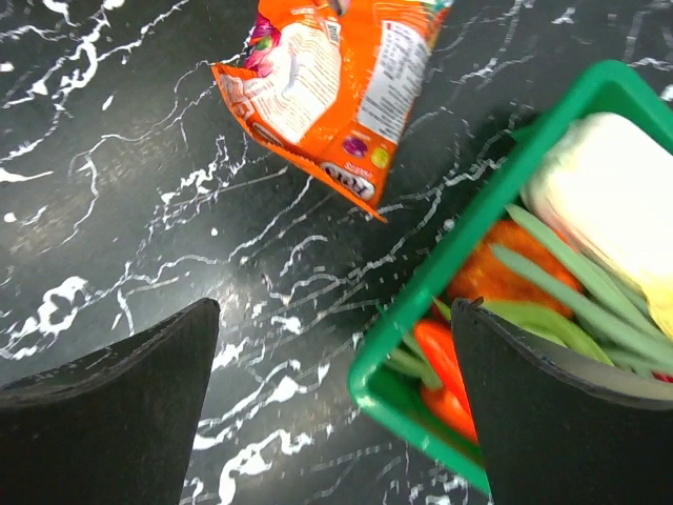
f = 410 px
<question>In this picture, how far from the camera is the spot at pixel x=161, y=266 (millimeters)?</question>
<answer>Roughly 274 mm.</answer>
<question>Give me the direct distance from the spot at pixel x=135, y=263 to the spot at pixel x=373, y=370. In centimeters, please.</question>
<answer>It comes to 17.0 cm.</answer>
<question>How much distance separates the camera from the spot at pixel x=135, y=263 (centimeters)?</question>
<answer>Roughly 27.1 cm from the viewpoint.</answer>
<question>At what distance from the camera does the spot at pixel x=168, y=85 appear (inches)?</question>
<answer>The depth is 10.2 in.</answer>
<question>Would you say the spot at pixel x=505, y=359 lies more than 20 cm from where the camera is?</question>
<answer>No.</answer>
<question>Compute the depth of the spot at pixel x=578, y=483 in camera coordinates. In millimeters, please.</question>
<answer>I'd estimate 72 mm.</answer>
